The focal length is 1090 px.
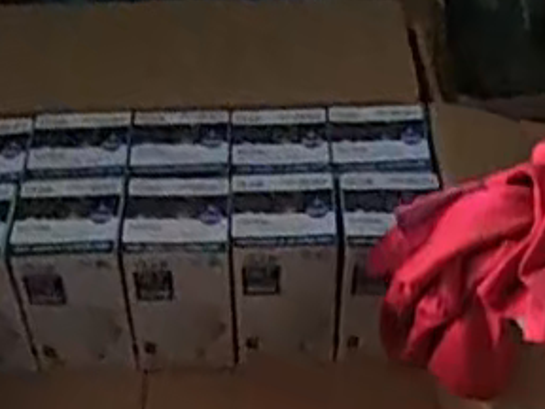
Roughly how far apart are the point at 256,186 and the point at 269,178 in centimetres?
1.3

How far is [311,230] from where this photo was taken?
0.854m

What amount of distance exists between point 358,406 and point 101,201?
298 millimetres

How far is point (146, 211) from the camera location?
2.906 ft

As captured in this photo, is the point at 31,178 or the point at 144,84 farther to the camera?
the point at 144,84

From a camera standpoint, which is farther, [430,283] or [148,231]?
[148,231]

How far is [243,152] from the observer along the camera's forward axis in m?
0.934

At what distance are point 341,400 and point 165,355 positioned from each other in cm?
16.6

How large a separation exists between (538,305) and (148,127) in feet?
1.437

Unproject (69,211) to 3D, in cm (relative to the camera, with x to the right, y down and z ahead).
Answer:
(-16.3, 0.5, 88.2)

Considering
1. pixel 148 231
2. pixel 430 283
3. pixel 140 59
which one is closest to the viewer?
pixel 430 283

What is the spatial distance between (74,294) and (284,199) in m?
0.186

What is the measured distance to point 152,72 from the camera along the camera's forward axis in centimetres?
120.0

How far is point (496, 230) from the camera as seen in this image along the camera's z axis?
671 millimetres

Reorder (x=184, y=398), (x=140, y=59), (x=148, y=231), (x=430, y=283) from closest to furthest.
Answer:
(x=430, y=283)
(x=148, y=231)
(x=184, y=398)
(x=140, y=59)

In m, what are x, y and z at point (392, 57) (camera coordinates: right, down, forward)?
(0.120, -0.147, 1.091)

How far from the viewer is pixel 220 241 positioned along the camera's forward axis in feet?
2.774

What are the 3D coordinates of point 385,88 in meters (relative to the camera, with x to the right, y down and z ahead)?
(0.116, -0.119, 1.117)

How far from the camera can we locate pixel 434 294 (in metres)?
0.683

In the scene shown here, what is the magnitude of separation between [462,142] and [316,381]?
10.30 inches

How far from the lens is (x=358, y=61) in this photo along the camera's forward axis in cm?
109.1

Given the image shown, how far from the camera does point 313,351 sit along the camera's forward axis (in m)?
0.933
